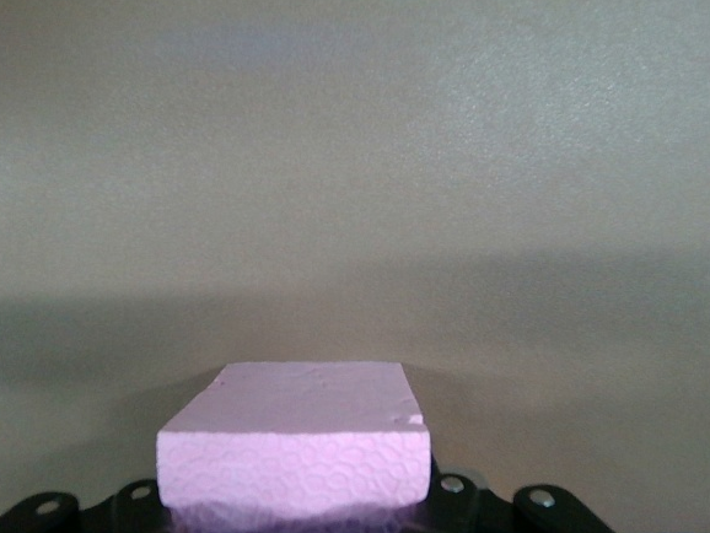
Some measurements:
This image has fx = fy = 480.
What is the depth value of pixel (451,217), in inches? Pixel (451,217) sits about 6.4 in away.
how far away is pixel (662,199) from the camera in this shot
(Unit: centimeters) Around 16.6 cm.
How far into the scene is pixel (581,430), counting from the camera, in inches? I'd say 6.9 in.
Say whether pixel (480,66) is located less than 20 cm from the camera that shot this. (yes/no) Yes
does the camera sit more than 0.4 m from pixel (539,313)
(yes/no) No
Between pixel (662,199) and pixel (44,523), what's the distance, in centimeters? Roughly 20.1 cm in a straight line.
